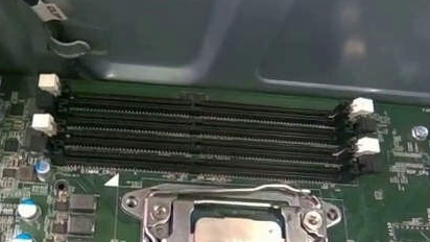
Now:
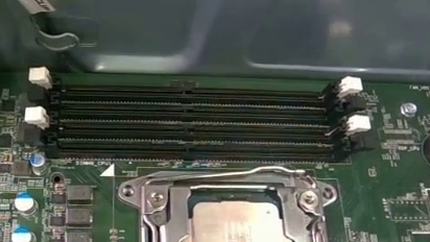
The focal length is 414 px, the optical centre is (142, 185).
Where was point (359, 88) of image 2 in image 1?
[370, 109]
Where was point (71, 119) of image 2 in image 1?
[78, 126]
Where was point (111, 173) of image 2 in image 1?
[115, 183]
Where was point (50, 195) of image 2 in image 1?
[54, 202]
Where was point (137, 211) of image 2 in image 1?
[139, 222]
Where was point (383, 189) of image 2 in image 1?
[389, 213]
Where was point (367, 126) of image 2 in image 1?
[376, 149]
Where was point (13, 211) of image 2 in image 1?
[16, 216]
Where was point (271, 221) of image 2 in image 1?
[274, 240]
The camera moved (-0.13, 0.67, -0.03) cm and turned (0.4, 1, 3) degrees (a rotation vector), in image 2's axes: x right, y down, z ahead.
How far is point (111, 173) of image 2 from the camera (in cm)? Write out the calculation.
Same point in image 1: (115, 183)
Lens distortion: small
Corrected for the turn = (115, 183) rotated by (-0.4, -1, -3) degrees = (108, 187)
Parallax in y = 187 - 173 = 14 px
Pixels from centre = 187 - 185 = 2 px
Depth = (focal length * move down - pixels from centre * move ahead) / parallax = (414 * 0.67 - 2 * (-0.03)) / 14 = (277.38 - (-0.06)) / 14 = 277.44 / 14 = 19.8 cm
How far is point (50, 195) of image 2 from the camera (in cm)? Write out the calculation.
Same point in image 1: (54, 202)
Lens distortion: small
Corrected for the turn = (54, 202) rotated by (-0.4, -1, -3) degrees = (47, 210)
Parallax in y = 210 - 195 = 15 px
Pixels from centre = 210 - 185 = 25 px
Depth = (focal length * move down - pixels from centre * move ahead) / parallax = (414 * 0.67 - 25 * (-0.03)) / 15 = (277.38 - (-0.75)) / 15 = 278.13 / 15 = 18.5 cm
